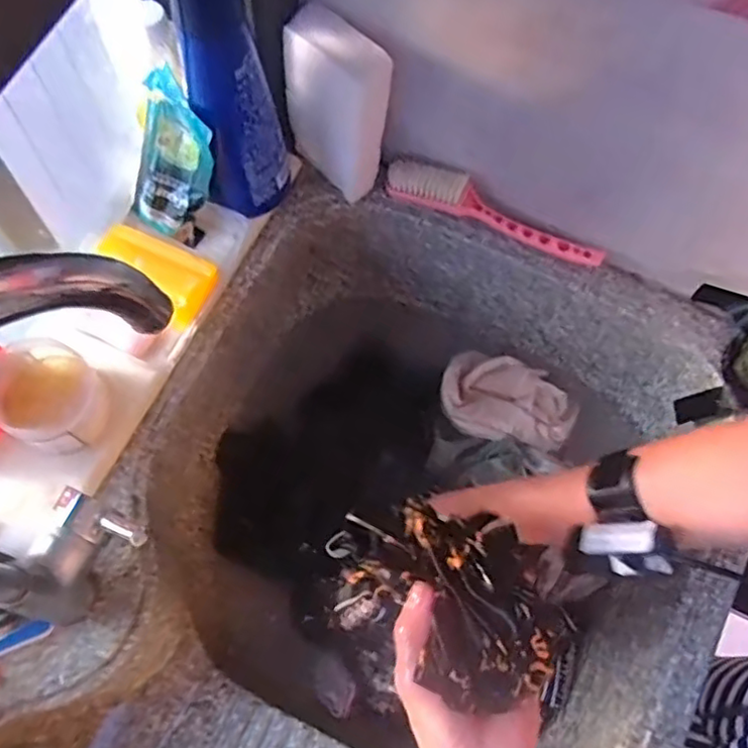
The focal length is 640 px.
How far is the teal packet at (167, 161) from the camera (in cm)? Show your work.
Edges: (171, 69), (157, 232)
True size across the view ≈ 14.2 cm
Size in pixels = √((171 − 157)² + (232 − 69)²) = 164 px
Distance = focal length × true size ÷ size in pixels = 640 × 14.2 ÷ 164 = 55.4 cm
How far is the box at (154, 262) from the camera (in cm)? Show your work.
Edges: (110, 227), (199, 315)
True size across the view ≈ 11.1 cm
Size in pixels = √((199 − 110)² + (315 − 227)²) = 125 px
Distance = focal length × true size ÷ size in pixels = 640 × 11.1 ÷ 125 = 56.8 cm
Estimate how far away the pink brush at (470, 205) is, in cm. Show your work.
Edges: (386, 173), (601, 253)
True size across the view ≈ 22.0 cm
Size in pixels = √((601 − 386)² + (253 − 173)²) = 229 px
Distance = focal length × true size ÷ size in pixels = 640 × 22.0 ÷ 229 = 61.5 cm
